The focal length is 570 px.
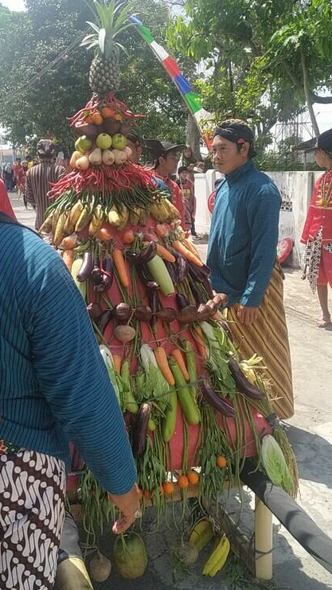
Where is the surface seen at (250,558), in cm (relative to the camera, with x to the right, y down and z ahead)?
(34, 107, 230)

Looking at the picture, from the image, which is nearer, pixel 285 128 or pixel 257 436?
pixel 257 436

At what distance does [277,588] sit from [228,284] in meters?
1.71

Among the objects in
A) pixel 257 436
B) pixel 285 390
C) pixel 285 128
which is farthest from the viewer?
pixel 285 128

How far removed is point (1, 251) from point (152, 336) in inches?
43.9

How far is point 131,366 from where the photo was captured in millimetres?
2166

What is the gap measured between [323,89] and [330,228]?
8984 mm

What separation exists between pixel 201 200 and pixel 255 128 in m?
3.88

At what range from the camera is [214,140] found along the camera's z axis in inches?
129

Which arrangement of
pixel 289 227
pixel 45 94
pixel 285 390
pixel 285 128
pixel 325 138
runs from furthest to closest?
1. pixel 285 128
2. pixel 45 94
3. pixel 289 227
4. pixel 325 138
5. pixel 285 390

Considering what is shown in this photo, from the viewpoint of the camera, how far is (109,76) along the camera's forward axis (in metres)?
2.33

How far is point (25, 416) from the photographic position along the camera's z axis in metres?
1.31

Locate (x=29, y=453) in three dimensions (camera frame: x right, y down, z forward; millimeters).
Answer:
(-321, 371, 1318)

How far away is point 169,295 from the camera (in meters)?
2.28

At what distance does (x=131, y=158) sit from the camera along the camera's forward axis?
2.53m

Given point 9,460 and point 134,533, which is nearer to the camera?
point 9,460

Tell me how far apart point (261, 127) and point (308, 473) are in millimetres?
18153

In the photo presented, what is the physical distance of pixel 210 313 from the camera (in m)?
2.28

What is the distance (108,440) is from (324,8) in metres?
5.59

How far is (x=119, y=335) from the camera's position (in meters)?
2.15

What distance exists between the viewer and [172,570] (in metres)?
2.37

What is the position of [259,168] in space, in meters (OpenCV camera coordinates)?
(1.83, -2.47, 11.27)

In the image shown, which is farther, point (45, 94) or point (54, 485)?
point (45, 94)
